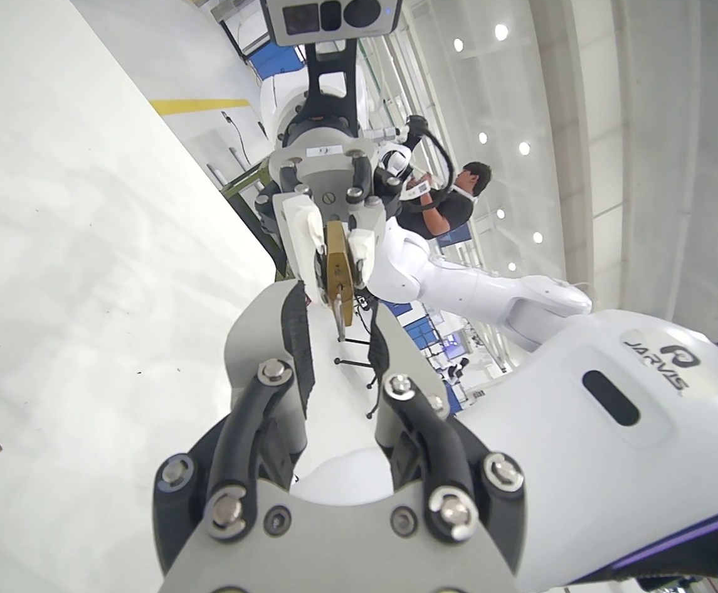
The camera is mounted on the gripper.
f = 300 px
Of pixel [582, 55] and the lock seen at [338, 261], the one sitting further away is pixel [582, 55].
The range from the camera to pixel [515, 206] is 5.4 m.
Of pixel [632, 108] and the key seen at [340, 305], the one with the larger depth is pixel [632, 108].
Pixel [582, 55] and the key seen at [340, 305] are 4.2 m apart.
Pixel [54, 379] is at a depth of 0.2 m.
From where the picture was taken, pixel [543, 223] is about 5.0 m away.
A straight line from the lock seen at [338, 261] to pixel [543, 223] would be 5.9 m long.
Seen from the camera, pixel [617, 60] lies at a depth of 2.9 m.
